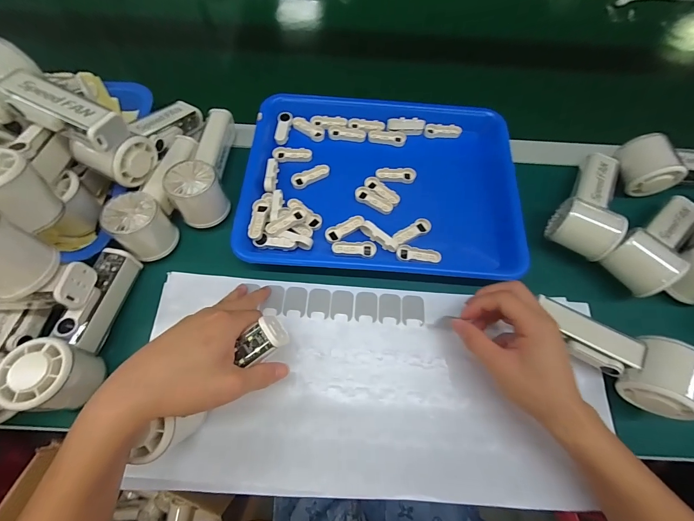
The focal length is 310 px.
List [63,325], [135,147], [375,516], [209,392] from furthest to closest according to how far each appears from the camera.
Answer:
[375,516], [135,147], [63,325], [209,392]

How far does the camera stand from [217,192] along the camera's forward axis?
1.200ft

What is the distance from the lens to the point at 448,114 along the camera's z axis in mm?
433

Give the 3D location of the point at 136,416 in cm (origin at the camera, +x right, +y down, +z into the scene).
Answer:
(-13.6, 10.0, 20.2)

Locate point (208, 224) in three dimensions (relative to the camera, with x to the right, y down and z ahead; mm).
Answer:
(-167, -44, 377)

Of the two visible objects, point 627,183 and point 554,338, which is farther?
point 627,183

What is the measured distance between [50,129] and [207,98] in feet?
2.662

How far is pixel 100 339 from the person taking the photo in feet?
1.033

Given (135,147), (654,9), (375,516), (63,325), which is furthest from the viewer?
(654,9)

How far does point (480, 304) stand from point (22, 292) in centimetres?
39.9

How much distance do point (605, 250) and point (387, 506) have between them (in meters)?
0.381

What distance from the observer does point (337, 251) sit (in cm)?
36.9

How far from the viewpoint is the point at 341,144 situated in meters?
0.436

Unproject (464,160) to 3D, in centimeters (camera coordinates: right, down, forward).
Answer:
(15.6, -13.3, 41.7)

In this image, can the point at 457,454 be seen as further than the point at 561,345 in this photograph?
Yes

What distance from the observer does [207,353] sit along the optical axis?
9.19 inches

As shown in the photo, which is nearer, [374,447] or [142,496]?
[374,447]

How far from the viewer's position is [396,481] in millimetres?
295

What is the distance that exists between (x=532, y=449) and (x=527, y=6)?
2.807ft

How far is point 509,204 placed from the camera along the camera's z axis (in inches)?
14.67

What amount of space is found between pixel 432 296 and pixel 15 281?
1.247 ft

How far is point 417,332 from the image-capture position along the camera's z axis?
0.342 meters

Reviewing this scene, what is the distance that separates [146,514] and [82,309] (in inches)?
31.05
